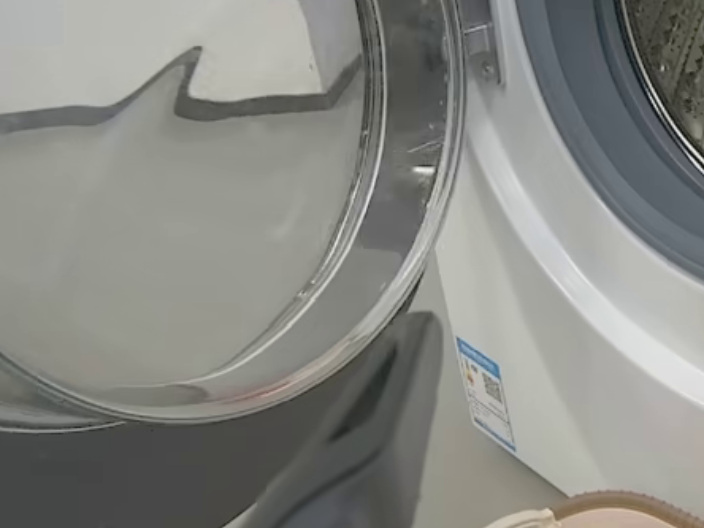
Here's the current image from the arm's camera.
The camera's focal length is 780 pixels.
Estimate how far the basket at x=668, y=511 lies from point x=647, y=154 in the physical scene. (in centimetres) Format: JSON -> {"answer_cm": 22.6}
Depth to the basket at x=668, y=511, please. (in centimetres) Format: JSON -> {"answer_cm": 46.4}
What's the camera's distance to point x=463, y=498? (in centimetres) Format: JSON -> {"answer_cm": 70.2}
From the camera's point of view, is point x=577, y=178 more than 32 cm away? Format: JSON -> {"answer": true}
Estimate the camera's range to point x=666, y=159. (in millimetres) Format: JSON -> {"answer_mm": 459}
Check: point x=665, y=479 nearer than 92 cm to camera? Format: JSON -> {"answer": true}
